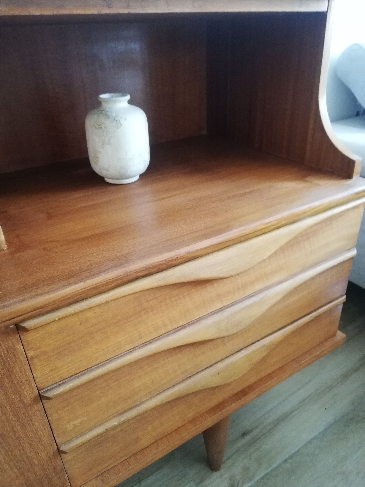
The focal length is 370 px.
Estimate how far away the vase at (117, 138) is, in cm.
57.5
